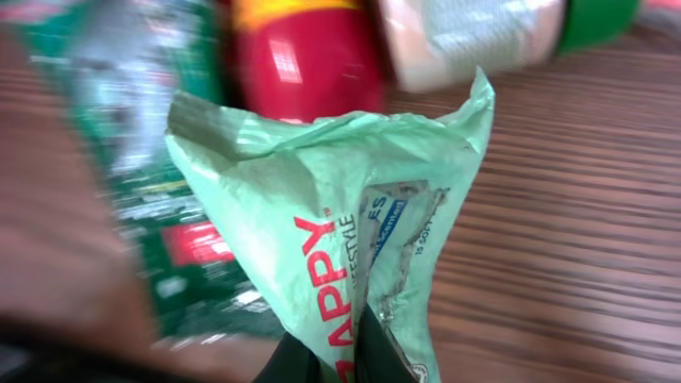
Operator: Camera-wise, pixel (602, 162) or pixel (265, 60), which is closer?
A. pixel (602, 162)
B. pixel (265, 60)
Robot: B. pixel (265, 60)
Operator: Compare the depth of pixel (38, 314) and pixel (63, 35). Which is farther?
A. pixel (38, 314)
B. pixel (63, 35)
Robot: A. pixel (38, 314)
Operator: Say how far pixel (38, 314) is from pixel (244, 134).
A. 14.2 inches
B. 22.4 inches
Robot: A. 14.2 inches
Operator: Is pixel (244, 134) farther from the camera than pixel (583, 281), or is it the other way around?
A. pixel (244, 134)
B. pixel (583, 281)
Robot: B. pixel (583, 281)
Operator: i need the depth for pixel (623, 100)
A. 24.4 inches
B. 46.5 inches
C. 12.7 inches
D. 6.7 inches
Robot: D. 6.7 inches
